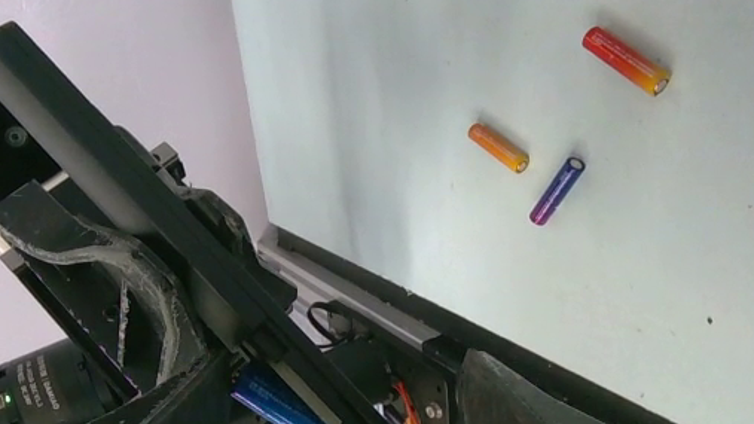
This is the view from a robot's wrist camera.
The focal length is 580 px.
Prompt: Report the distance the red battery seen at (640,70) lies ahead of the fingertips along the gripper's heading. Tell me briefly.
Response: 14.6 centimetres ahead.

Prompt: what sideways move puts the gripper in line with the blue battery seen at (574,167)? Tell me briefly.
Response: 11.3 centimetres to the right, roughly.

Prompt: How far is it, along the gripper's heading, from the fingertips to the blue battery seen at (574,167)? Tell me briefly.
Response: Around 15.2 centimetres forward.

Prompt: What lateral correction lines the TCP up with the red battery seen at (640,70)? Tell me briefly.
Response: 12.3 centimetres to the right, more or less.

